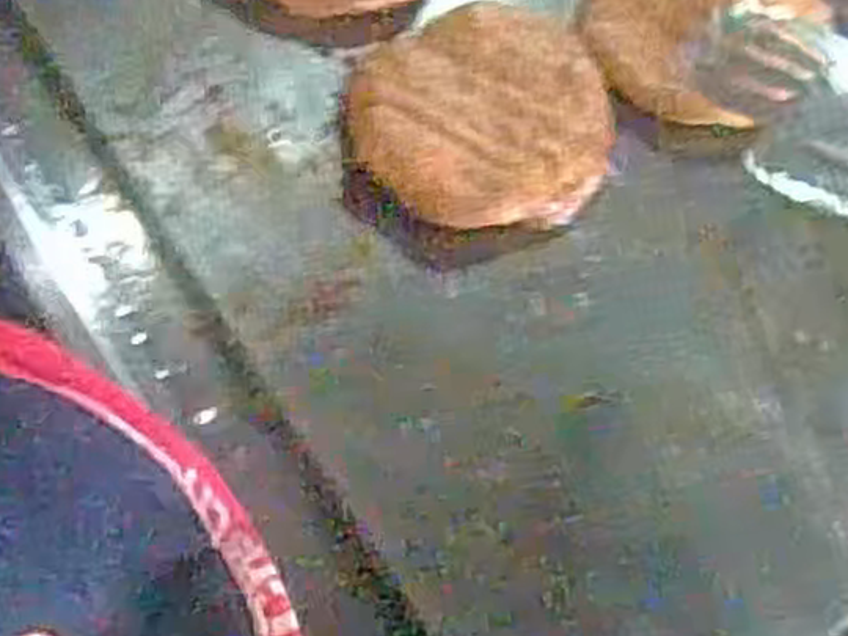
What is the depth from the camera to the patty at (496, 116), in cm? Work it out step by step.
Opposite edges: (342, 118), (615, 118)
Real span parallel to the image plane ≈ 11.0 cm
Span in the image = 615 − 342 = 273 px
Focal length ≈ 1200 px
Depth = focal length × real span / span in the image = 1200 × 11.0 / 273 = 48.4 cm
